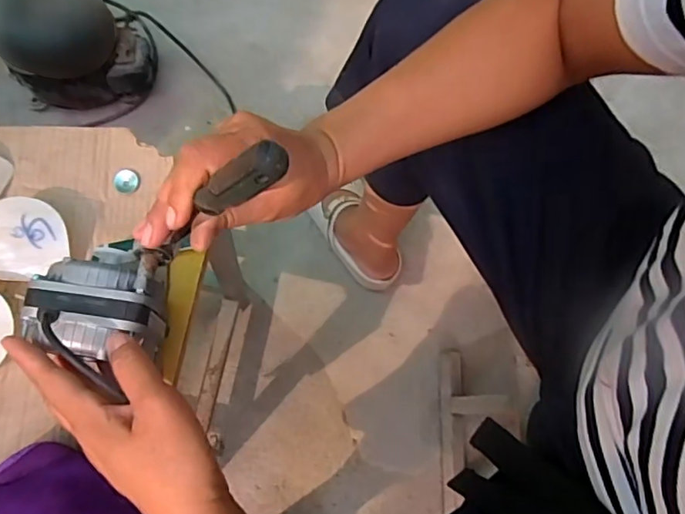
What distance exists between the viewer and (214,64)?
0.960 metres

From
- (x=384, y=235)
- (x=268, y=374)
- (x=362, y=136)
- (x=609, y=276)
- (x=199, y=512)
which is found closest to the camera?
(x=199, y=512)

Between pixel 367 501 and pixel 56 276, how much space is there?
2.019 ft

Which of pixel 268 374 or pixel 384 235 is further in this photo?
pixel 268 374

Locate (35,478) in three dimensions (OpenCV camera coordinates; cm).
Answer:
(-20.1, 14.5, 32.4)

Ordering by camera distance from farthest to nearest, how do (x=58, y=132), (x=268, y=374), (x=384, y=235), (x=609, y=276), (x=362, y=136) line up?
(x=268, y=374) > (x=384, y=235) > (x=609, y=276) > (x=58, y=132) > (x=362, y=136)

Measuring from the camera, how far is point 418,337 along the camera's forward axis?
87.4 cm

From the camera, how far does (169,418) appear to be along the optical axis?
277 millimetres

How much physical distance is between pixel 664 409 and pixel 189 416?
242mm

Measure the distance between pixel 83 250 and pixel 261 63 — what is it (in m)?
0.665

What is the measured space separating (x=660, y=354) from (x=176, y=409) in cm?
25.5

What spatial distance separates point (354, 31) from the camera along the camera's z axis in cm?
100.8

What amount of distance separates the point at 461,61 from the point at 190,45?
0.723 m

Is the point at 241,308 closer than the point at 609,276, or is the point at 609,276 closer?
the point at 609,276

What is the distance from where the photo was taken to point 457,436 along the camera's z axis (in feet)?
2.651

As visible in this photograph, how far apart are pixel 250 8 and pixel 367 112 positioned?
0.757 metres

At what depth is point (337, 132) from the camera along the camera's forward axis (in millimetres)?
375

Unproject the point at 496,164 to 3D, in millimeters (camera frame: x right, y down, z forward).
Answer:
(144, -87, 536)

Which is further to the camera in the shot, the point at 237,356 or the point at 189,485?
the point at 237,356

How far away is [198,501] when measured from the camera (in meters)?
0.273

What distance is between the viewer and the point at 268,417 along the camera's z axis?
804 mm

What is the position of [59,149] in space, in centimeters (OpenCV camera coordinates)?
(-24.0, -9.1, 43.1)

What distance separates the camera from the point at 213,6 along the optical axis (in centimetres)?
100.1
